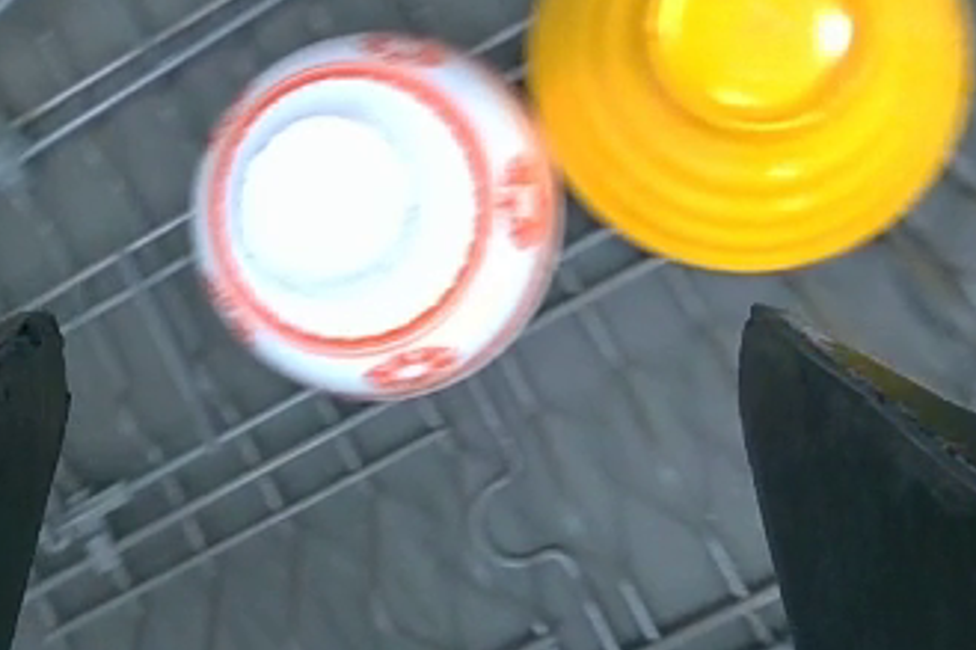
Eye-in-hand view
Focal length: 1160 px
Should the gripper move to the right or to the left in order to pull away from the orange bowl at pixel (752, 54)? left
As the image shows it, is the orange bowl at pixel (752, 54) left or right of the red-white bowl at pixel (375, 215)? right
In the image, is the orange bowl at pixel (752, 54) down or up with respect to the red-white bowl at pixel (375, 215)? up
